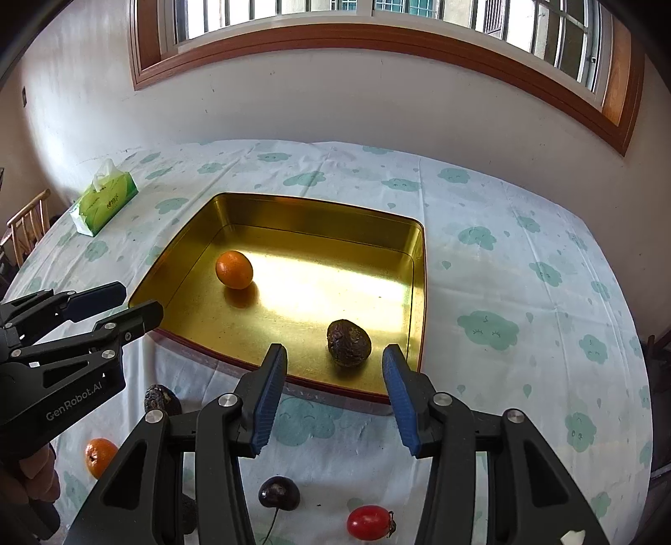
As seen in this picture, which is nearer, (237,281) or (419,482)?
(419,482)

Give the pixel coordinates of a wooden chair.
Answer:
(25,228)

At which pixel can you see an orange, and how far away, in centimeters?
(234, 269), 22.2 centimeters

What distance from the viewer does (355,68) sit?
431 mm

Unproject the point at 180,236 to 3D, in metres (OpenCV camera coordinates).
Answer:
(-0.157, -0.050, 0.226)

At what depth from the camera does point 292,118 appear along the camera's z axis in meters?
0.56

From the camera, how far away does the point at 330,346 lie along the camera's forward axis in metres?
0.19

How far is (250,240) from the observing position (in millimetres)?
289

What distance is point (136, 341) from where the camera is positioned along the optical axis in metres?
0.20

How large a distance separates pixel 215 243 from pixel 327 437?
0.24m

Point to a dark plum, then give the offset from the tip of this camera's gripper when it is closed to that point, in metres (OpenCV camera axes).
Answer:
(278, 493), offset (-0.036, 0.094, -0.008)

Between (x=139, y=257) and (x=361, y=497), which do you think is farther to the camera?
(x=139, y=257)

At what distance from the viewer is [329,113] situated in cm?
52.9

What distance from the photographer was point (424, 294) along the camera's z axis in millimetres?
183

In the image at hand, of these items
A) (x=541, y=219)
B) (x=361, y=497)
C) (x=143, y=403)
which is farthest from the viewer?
(x=541, y=219)

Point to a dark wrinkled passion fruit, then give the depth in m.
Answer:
[349,343], 0.184 m

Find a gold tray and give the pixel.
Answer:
(419, 268)

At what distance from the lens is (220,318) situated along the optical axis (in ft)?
0.73

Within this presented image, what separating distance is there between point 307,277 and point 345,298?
0.04 metres

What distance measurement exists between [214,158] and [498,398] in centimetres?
60.3

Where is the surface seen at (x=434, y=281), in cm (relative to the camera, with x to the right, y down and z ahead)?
(10.5, -0.4, 25.8)

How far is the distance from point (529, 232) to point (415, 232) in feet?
0.84

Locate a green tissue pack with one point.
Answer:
(105, 203)
